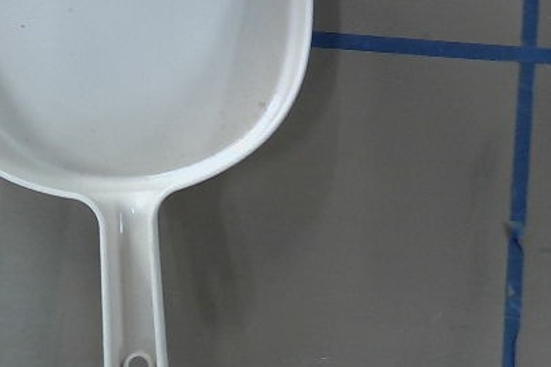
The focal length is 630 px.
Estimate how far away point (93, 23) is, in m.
0.386
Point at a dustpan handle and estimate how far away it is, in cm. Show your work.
Location: (134, 337)
Endpoints: (103, 330), (163, 326)
Apparent size = sqrt((163 - 103)**2 + (330 - 326)**2) = 60 px
Physical size ~ 3.0 cm
Distance = focal length * physical size / apparent size = 630 * 3.0 / 60 = 31.5 cm
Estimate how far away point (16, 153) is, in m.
0.380
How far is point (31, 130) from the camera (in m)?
0.387
